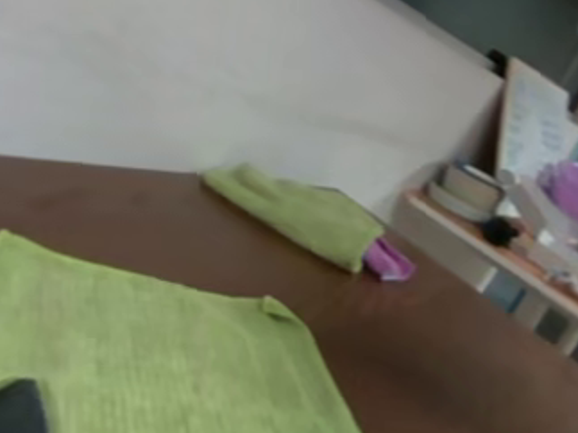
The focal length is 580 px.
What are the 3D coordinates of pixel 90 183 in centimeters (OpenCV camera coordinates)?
(-23.7, -4.0, 70.7)

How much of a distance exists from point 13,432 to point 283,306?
532 millimetres

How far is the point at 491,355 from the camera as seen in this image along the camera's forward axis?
781mm

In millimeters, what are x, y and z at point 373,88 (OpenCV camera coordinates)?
(169, -256, 1154)

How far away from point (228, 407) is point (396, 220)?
108.4 centimetres

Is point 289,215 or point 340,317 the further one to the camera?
point 289,215

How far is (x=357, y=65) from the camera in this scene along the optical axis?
3.572 feet

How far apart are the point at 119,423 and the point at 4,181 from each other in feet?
1.114

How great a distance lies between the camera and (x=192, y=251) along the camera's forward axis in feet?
2.179

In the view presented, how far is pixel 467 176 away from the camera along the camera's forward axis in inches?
57.04

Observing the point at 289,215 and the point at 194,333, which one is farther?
the point at 289,215

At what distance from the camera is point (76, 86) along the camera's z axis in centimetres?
72.5

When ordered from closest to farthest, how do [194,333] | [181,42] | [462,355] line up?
[194,333]
[462,355]
[181,42]

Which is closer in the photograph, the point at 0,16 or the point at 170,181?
the point at 0,16

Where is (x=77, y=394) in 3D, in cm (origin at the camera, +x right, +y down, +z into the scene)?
(-14.1, 11.9, 39.7)

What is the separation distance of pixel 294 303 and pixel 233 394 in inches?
7.97

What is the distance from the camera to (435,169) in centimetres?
152.5

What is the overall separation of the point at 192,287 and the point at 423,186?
3.400 ft

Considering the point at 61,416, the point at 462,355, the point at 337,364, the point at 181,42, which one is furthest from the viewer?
the point at 181,42

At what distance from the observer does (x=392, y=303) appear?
31.10 inches

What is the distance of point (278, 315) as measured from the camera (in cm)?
61.3

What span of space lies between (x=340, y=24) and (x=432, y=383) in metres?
0.639

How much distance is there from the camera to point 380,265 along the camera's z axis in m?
0.839
